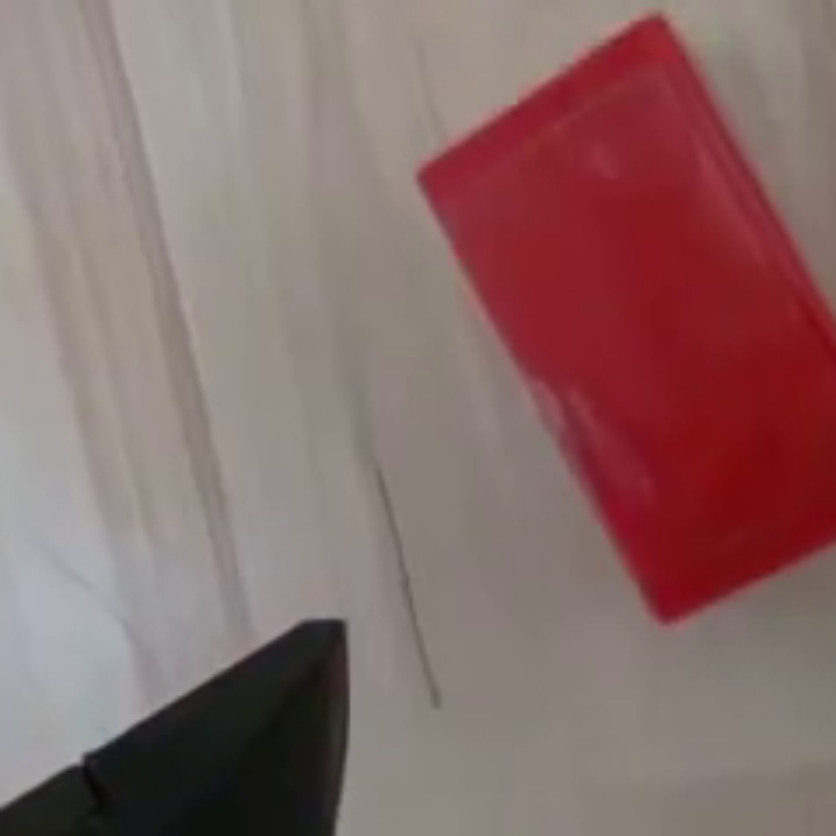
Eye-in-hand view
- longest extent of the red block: 0.061 m
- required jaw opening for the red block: 0.033 m
